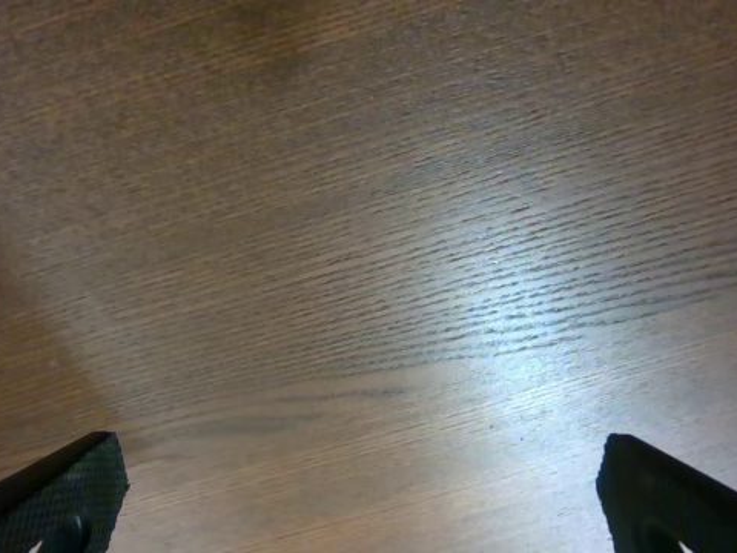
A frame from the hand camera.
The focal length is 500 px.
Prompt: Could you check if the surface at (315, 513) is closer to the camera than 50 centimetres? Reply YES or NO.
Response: YES.

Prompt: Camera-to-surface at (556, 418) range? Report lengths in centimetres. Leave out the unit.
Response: 22.3

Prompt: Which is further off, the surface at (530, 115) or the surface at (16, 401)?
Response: surface at (16, 401)

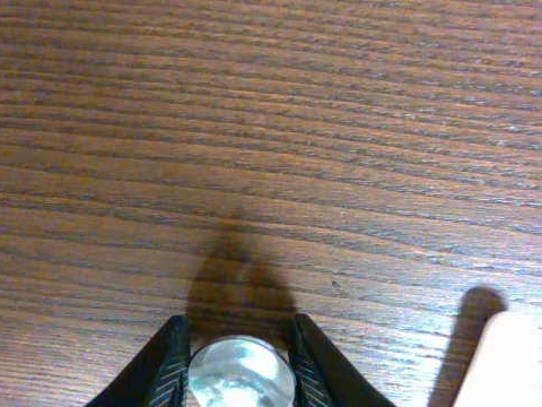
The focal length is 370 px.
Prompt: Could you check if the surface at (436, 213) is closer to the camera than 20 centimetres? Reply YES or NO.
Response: YES.

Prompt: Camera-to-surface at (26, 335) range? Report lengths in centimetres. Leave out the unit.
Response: 9.8

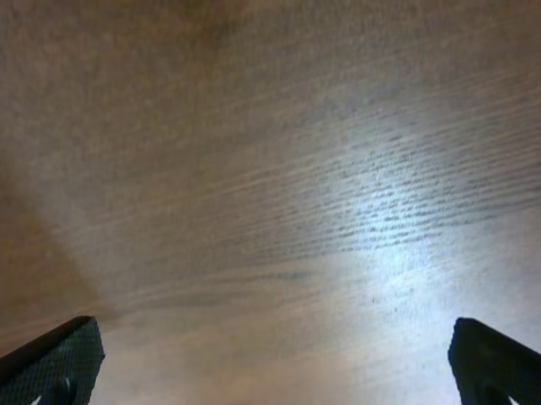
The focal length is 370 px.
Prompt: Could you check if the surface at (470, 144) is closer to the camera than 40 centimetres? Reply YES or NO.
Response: YES.

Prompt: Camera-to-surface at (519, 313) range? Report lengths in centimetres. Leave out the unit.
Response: 23.9

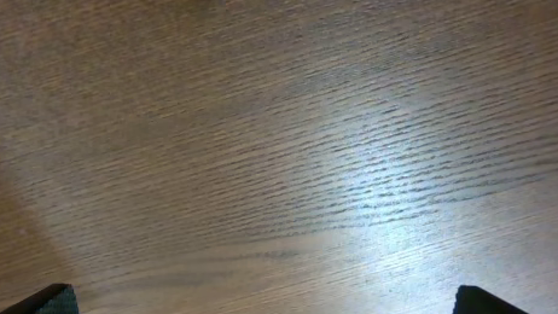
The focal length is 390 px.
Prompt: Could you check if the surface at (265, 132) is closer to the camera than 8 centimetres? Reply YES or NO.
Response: NO.

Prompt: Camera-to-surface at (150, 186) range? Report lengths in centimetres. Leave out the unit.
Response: 16.9

